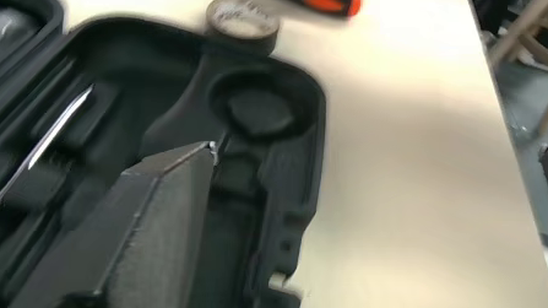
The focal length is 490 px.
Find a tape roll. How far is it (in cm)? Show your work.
Position in the image: (238, 21)
Edges: (208, 10), (277, 34)
Span in the image = √((277 − 208)² + (34 − 10)²) = 73 px
True span ≈ 4.6 cm
Depth = focal length × true span / span in the image = 490 × 4.6 / 73 = 30.9 cm
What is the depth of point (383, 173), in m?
0.26
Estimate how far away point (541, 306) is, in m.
0.23
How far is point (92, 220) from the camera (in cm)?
6.8
